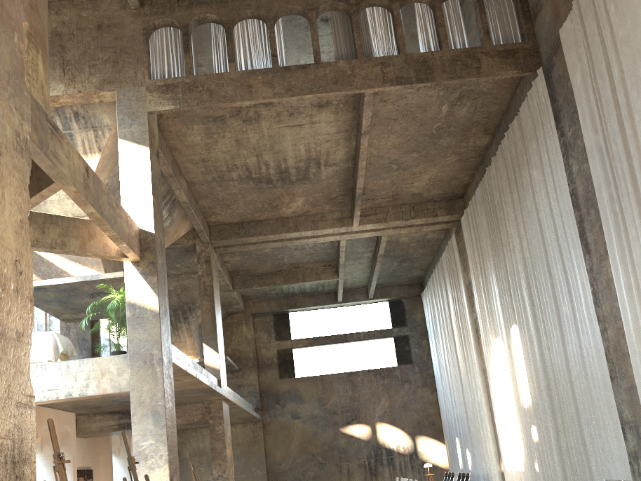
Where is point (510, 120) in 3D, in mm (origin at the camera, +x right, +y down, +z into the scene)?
(4518, -2807, 15156)

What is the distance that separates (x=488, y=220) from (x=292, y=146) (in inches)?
220

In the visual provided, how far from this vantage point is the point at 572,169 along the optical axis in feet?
38.9

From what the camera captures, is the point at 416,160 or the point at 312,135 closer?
the point at 312,135

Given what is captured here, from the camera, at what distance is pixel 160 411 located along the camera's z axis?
35.1 ft

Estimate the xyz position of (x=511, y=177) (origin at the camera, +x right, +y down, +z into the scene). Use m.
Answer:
(4.50, -1.45, 14.79)

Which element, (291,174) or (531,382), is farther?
(291,174)

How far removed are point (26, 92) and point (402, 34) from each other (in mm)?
9319

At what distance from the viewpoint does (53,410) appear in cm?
1588

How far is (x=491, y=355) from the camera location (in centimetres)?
1744

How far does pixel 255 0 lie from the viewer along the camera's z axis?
1369cm

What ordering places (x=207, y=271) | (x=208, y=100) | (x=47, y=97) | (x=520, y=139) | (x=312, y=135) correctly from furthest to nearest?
1. (x=207, y=271)
2. (x=312, y=135)
3. (x=520, y=139)
4. (x=208, y=100)
5. (x=47, y=97)

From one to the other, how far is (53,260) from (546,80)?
11.3 m

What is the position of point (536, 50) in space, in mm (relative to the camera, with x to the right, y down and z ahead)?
(4412, -3830, 13177)

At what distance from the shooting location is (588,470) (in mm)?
11322

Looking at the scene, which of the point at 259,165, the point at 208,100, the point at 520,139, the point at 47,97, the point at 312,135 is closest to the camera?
the point at 47,97

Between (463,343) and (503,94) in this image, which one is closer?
(503,94)

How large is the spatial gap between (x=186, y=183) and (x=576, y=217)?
1000 centimetres

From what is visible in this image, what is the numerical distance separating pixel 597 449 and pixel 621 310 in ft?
9.63

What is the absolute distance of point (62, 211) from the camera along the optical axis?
45.6ft

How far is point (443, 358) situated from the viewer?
24004 millimetres

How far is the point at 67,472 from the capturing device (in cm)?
1637

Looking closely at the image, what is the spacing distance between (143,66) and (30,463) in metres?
10.2
